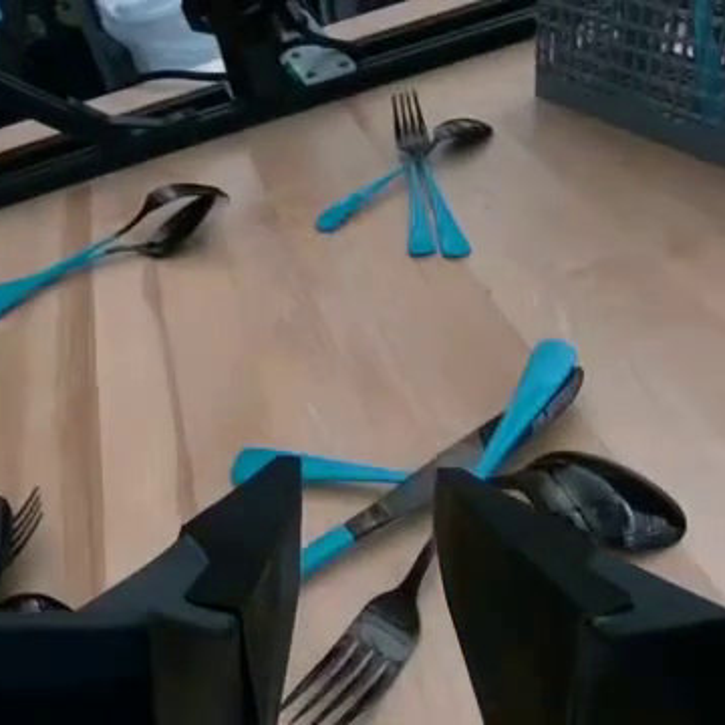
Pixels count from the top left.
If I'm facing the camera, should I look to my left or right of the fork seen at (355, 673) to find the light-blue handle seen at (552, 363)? Left.
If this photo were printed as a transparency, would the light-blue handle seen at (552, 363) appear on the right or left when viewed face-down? Left.
